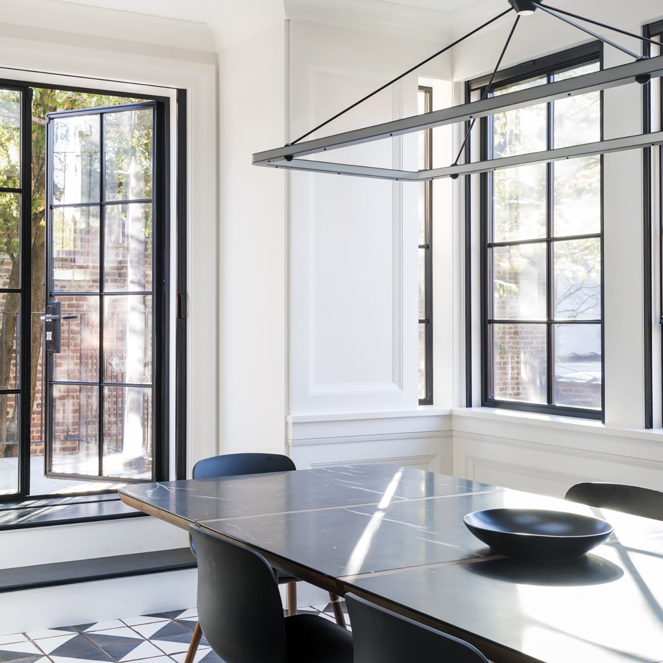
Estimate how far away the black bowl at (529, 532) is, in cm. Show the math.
Opposite edges: (465, 526), (612, 531)
Actual size ~ 36.7 cm
Apparent size = sqrt((612 - 465)**2 + (531 - 526)**2) = 147 px
Focal length ~ 900 px
Distance = focal length * actual size / apparent size = 900 * 36.7 / 147 = 224.7 cm
